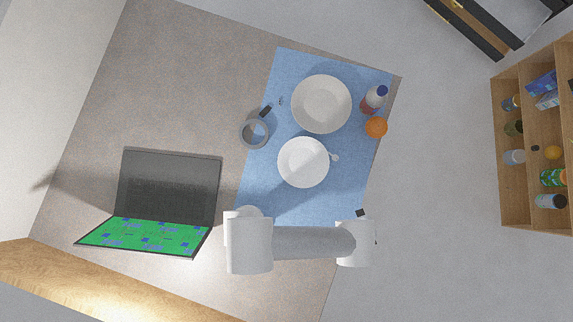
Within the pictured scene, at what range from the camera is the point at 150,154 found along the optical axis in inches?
45.49

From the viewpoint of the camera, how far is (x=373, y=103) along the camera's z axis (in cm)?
102.5

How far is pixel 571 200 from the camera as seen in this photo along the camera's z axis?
142.1cm

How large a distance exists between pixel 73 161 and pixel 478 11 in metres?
1.95

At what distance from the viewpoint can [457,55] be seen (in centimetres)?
198.9

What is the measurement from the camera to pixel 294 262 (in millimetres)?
1124

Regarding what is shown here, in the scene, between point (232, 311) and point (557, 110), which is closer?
point (232, 311)

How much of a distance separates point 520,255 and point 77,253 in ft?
6.88

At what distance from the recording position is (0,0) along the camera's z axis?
208.0 cm

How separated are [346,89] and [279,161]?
1.078 ft

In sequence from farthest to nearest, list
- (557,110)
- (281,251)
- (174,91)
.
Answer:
(557,110)
(174,91)
(281,251)

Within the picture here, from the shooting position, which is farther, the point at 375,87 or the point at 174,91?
the point at 174,91

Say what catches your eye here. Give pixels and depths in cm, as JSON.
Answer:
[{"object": "bottle", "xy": [373, 100], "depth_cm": 101.6}, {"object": "plate", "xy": [321, 104], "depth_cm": 116.7}]

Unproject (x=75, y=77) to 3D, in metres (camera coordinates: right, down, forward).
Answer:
(-0.673, -0.267, 1.112)

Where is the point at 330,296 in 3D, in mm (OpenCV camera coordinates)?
(240, 731, 1880)

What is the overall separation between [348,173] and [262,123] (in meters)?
0.33

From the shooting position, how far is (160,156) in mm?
1154

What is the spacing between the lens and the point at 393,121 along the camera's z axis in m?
1.96
